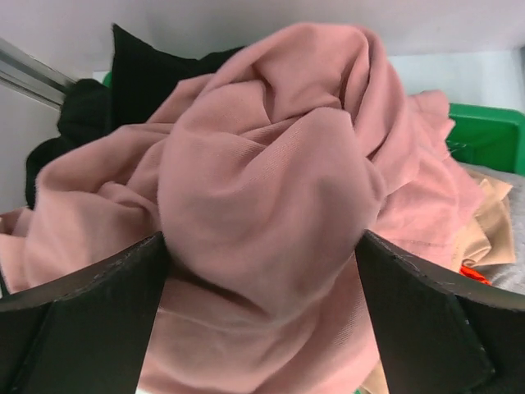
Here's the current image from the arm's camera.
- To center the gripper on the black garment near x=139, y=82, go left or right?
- Left
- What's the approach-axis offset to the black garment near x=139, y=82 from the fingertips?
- 8.1 cm
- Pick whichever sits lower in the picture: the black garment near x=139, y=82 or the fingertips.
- The fingertips
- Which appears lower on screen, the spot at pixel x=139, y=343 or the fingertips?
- The spot at pixel x=139, y=343
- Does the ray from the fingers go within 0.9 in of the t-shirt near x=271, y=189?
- No
